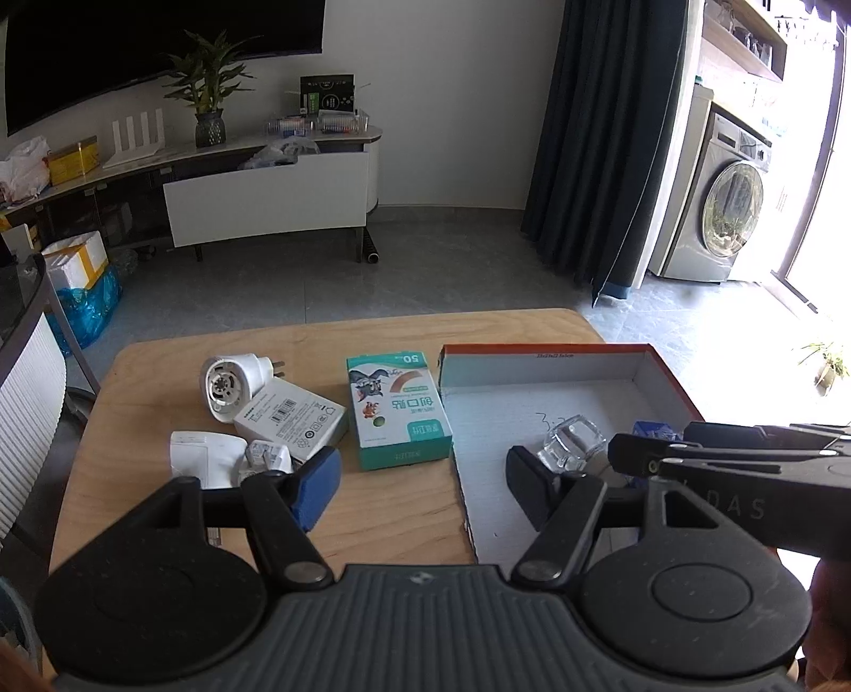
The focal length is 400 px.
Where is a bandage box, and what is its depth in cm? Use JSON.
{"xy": [397, 409], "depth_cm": 30.9}
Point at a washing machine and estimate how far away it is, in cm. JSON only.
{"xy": [722, 205], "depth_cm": 134.6}
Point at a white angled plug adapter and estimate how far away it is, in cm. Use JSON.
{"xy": [232, 380], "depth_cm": 30.7}
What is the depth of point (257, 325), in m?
1.062
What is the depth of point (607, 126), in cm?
104.1
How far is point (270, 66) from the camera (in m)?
1.063
